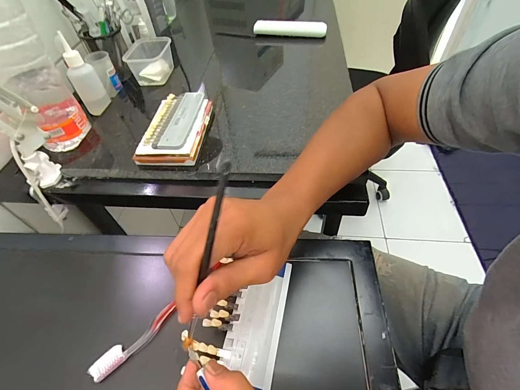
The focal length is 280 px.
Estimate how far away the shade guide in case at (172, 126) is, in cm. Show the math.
Edges: (200, 87), (172, 166)
Actual span across the line of sight ≈ 13.8 cm
Apparent span = sqrt((200 - 172)^2 + (166 - 87)^2) = 84 px
Distance from the camera = focal length * actual span / apparent span = 280 * 13.8 / 84 = 46.0 cm
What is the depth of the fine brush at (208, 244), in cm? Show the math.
Edges: (226, 160), (187, 350)
Actual span across the line of sight ≈ 14.4 cm
Apparent span = sqrt((226 - 187)^2 + (350 - 160)^2) = 194 px
Distance from the camera = focal length * actual span / apparent span = 280 * 14.4 / 194 = 20.8 cm
